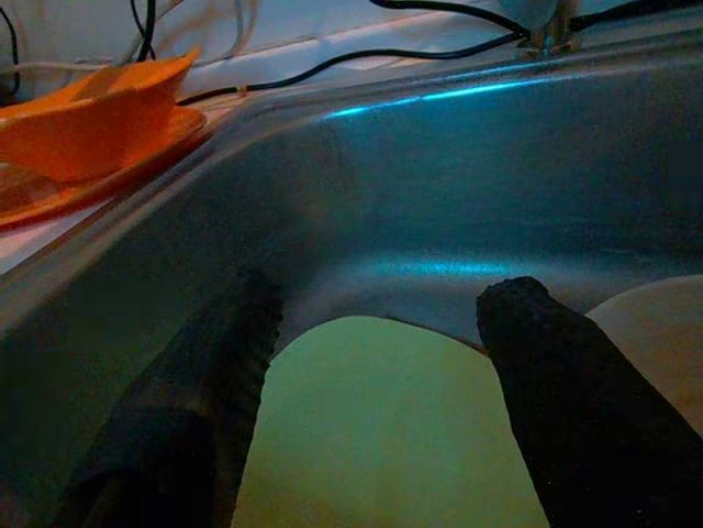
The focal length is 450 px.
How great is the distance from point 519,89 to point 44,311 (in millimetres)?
313

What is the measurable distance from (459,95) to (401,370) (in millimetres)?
199

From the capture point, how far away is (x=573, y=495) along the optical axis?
0.212 feet

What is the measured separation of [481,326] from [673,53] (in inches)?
11.13

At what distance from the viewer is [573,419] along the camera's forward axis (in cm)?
6.6

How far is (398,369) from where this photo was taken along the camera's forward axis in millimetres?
284

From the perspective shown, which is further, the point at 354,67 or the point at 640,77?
the point at 354,67

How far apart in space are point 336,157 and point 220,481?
0.324 meters

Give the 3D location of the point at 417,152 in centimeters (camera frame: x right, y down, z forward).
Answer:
(5.3, -8.6, 35.2)

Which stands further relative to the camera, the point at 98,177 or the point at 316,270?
the point at 316,270

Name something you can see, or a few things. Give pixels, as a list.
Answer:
- white plate [659,319]

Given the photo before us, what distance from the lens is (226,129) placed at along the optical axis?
35.2 cm

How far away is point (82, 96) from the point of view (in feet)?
1.301

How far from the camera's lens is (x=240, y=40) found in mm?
450

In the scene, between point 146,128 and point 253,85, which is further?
point 253,85

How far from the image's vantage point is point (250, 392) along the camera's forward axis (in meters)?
0.077

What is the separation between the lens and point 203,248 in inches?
11.96

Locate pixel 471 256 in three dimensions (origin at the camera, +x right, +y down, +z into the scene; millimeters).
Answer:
(103, -2, 374)
